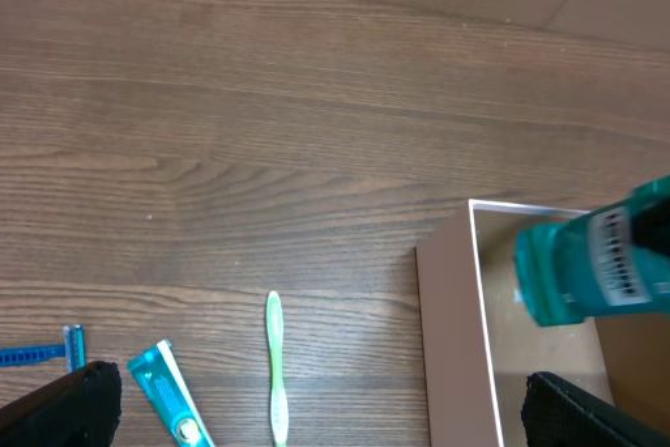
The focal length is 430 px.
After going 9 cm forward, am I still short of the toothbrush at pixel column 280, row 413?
yes
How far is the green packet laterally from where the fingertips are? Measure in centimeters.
12.5 cm to the left, approximately.
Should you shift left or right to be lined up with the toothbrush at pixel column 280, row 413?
Easy: left.
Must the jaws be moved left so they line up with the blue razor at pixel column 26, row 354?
yes
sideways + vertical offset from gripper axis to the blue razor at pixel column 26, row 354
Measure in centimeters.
Move the gripper 21.7 cm to the left and 14.4 cm down.
